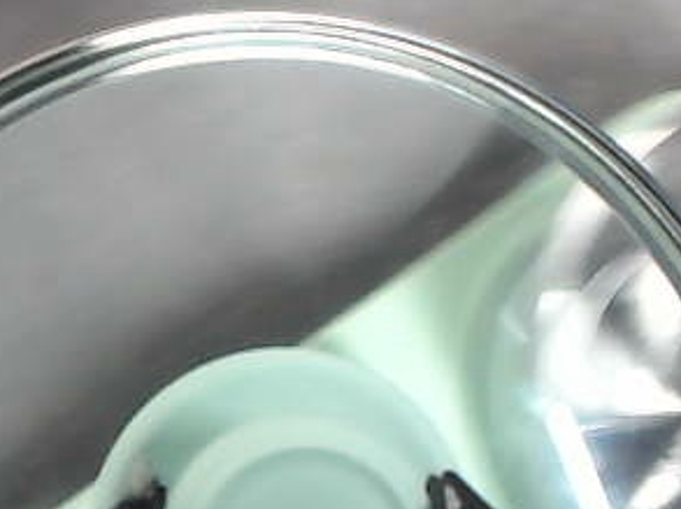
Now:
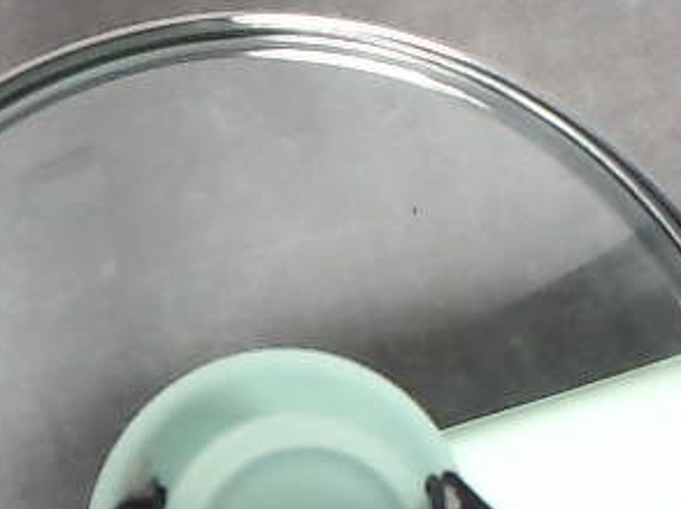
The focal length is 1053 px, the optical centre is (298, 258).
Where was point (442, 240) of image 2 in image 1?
[75, 299]
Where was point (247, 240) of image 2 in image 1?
out of view
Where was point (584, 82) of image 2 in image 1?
[177, 101]
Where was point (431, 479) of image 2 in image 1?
on the gripper
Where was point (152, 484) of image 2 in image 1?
on the gripper
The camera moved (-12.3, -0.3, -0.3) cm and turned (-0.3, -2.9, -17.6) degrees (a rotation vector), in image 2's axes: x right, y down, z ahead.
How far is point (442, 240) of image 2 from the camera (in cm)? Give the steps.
Same point in image 1: (75, 299)
Lens distortion: small
With the camera's turn undone = (75, 299) rotated by (0.3, 2.9, 17.6) degrees = (128, 233)
Shift in x = 128 - 442 = -314 px
Pixels from centre = 128 - 298 = -170 px
Depth = (focal length × move right - pixels from centre × move ahead) / shift = (1053 × (-12.3) - (-170) × (-0.3)) / (-314) = (-12951.9 - 51) / (-314) = -13002.9 / (-314) = 41.4 cm
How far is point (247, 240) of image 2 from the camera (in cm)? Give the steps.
Same point in image 1: out of view, so can't triangulate
Depth ≈ 40.7 cm
